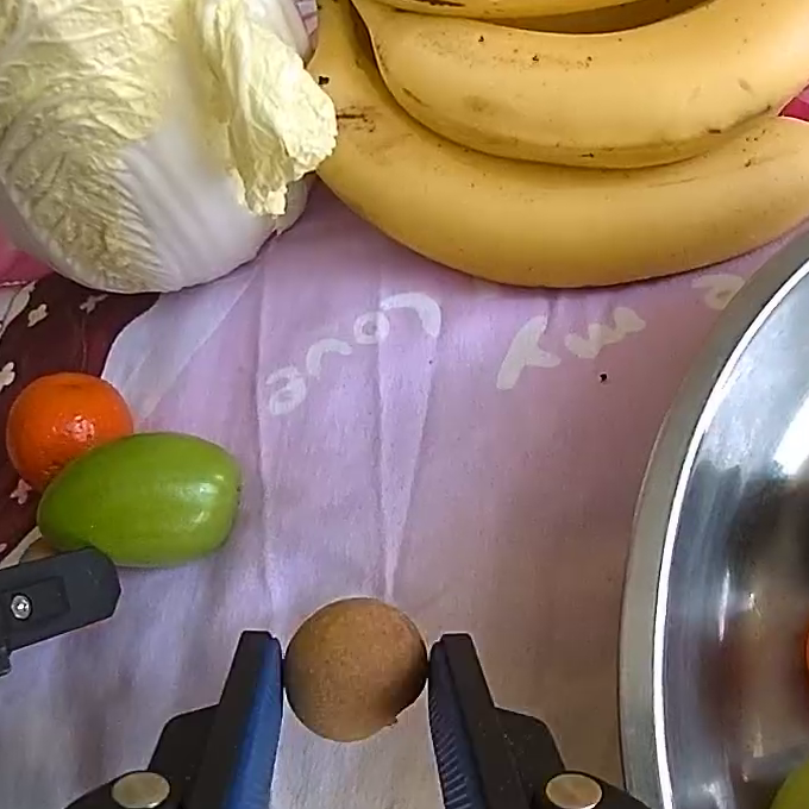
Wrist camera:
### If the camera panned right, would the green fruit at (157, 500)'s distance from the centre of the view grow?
yes

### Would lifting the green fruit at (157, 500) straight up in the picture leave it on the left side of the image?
yes

